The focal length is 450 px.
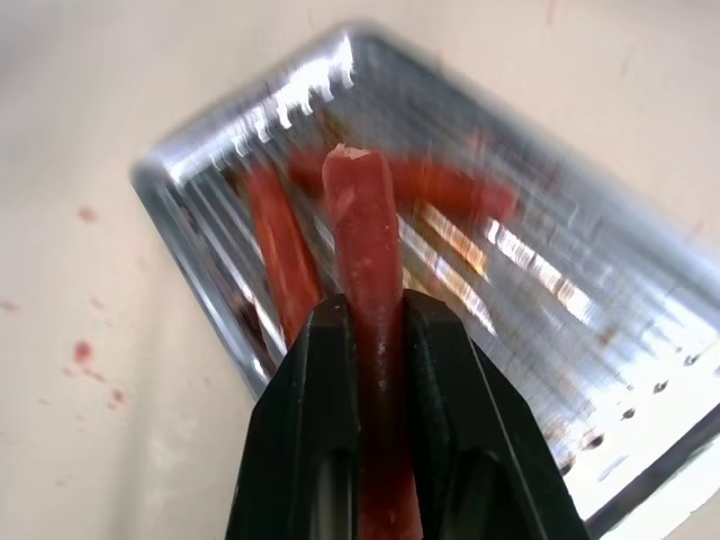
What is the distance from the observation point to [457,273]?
0.162 metres

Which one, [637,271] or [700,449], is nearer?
[700,449]

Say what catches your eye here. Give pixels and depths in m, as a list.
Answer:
- reddish-brown sausage (366, 225): 0.090 m

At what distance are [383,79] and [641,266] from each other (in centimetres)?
13.5

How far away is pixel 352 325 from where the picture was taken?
0.084 meters

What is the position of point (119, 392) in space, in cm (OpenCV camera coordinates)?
(-8.8, 4.8, 16.8)

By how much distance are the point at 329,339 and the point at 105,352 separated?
0.465ft

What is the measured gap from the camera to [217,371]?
0.163m

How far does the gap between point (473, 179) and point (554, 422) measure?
0.288 ft

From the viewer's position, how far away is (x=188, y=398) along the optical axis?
16.1 centimetres

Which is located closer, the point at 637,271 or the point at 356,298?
the point at 356,298

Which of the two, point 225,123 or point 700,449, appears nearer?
point 700,449

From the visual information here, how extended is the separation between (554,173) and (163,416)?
17.2 cm

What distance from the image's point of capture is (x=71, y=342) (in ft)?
0.599

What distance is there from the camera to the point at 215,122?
21.6 cm

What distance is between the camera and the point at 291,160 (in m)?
0.192

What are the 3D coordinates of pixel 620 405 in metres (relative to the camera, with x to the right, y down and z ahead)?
(0.082, 0.042, 0.133)

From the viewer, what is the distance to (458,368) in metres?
0.066
